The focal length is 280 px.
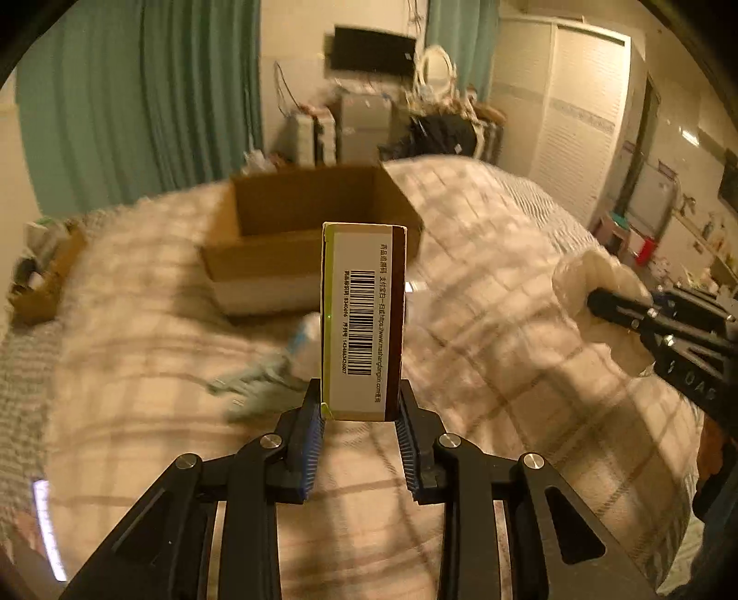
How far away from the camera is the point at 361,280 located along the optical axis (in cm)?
9.5

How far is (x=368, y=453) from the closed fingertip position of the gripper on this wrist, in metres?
0.08

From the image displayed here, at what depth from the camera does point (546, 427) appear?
0.455ft

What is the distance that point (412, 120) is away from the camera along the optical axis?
4.115 feet

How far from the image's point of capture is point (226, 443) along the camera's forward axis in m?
0.15

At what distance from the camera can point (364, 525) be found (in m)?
0.13

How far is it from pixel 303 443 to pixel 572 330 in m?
0.21

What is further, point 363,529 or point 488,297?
point 488,297

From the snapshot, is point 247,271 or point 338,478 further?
point 247,271

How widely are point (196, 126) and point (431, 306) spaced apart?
2354mm

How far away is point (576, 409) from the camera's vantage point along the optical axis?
136mm

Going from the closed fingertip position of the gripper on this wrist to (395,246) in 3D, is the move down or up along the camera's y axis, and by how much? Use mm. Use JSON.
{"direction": "up", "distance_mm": 58}

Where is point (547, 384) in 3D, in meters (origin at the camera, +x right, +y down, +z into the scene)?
(0.128, 0.047, 0.157)

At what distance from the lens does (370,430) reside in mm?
195

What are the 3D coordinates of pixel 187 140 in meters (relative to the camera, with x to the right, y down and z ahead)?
(-1.336, -1.377, 1.614)

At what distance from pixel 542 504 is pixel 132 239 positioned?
484mm

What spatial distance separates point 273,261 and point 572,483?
0.28 metres

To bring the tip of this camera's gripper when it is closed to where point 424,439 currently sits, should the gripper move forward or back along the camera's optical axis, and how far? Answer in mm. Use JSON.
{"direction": "back", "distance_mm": 50}

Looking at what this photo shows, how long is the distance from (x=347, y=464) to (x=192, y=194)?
0.56 meters

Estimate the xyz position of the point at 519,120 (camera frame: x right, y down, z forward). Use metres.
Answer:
(1.521, -1.837, 1.872)

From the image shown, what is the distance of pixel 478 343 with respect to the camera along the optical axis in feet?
0.67

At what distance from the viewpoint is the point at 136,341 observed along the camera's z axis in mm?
197

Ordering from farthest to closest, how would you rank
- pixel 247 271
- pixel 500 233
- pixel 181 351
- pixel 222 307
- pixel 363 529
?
pixel 500 233 > pixel 222 307 > pixel 247 271 > pixel 181 351 > pixel 363 529

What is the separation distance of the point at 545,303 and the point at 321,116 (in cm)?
195.1

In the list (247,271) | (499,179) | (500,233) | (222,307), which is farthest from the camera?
(499,179)

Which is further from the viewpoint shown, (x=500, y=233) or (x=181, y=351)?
(x=500, y=233)

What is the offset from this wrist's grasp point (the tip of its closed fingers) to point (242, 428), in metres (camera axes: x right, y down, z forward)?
(-0.076, 0.040, 0.036)
